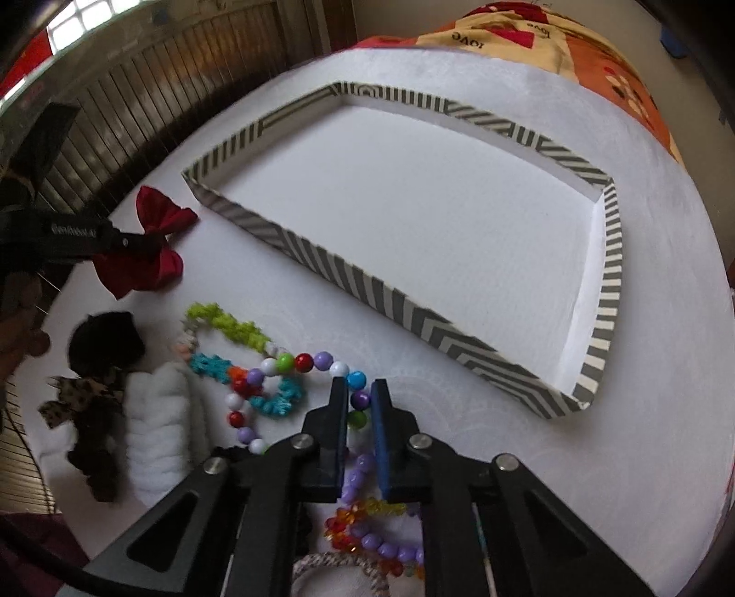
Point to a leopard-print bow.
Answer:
(74, 397)

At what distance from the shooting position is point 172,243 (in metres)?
0.21

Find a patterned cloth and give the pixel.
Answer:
[573,41]

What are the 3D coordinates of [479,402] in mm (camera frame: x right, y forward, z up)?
(63, 128, -45)

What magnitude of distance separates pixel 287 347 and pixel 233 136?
21.9 cm

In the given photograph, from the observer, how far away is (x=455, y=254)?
0.549ft

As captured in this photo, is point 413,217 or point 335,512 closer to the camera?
point 335,512

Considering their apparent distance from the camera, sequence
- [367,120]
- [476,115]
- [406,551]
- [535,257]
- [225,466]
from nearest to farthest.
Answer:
[225,466], [406,551], [535,257], [476,115], [367,120]

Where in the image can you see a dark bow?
(104,348)

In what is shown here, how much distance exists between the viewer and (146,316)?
17.5 cm

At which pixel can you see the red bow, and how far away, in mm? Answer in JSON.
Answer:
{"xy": [158, 213], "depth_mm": 192}

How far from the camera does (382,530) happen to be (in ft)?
0.34

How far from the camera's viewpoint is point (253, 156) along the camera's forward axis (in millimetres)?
245

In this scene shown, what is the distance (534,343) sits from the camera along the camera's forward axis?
0.14 meters

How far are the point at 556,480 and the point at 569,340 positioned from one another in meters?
0.08

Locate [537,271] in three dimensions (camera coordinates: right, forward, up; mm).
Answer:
(121, 156, 28)

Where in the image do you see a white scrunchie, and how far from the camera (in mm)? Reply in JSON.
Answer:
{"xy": [155, 422], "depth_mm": 104}

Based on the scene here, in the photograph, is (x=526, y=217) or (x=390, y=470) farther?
(x=526, y=217)

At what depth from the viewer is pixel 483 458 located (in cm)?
11.5

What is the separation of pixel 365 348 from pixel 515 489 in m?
0.10

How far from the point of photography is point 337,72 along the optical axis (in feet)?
1.02

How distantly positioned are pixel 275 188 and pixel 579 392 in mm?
255
